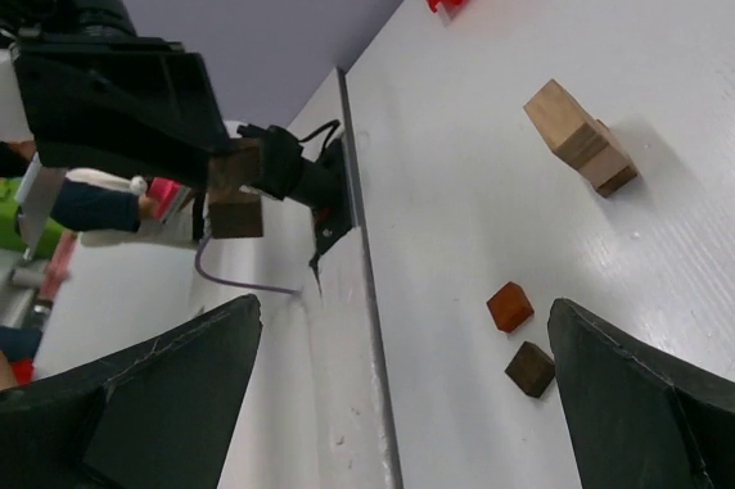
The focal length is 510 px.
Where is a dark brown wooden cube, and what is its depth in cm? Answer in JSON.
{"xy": [532, 371], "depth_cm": 36.5}
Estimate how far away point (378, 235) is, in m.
0.619
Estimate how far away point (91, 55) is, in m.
0.295
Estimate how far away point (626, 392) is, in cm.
9.4
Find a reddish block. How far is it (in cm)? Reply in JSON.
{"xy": [509, 307], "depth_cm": 40.4}
